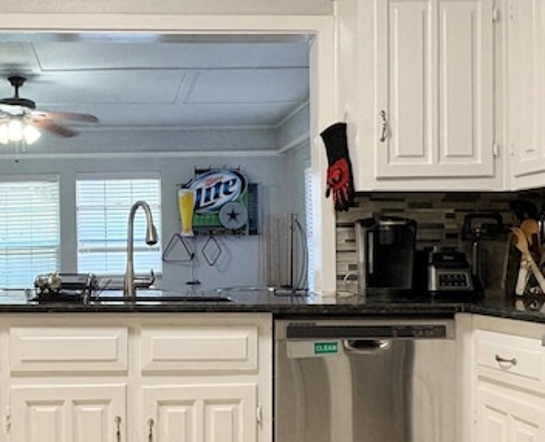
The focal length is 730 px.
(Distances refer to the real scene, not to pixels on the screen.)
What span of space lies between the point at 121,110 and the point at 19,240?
6.15 feet

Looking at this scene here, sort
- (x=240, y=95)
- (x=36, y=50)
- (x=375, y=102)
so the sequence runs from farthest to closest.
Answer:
(x=240, y=95) → (x=36, y=50) → (x=375, y=102)

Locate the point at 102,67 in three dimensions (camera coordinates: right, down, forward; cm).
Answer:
(-125, -113, 537)

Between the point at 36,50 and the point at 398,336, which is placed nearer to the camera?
the point at 398,336

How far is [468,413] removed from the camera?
8.05ft

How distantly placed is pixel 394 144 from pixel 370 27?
0.44 m

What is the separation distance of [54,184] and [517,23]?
579cm

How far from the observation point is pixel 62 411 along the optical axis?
7.45ft

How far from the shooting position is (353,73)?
284 cm

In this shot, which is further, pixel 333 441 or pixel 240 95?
pixel 240 95

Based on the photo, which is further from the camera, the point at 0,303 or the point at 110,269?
the point at 110,269

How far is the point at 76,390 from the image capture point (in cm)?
228

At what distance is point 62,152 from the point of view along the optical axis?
24.9 feet

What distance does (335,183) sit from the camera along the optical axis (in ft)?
9.30

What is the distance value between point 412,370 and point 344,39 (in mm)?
1308

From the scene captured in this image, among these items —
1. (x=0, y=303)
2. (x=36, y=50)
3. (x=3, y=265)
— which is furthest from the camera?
(x=3, y=265)

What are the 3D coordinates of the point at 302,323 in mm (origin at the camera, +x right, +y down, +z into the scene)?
(97, 337, 2408)

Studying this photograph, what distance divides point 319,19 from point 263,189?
4.77 metres

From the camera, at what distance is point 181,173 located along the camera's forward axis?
772 cm

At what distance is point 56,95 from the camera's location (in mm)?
6264

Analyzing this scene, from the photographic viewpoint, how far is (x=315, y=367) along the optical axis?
241 cm

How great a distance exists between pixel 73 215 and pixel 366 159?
5.40 m

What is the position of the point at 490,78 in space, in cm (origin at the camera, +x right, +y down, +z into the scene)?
(79, -52, 284)
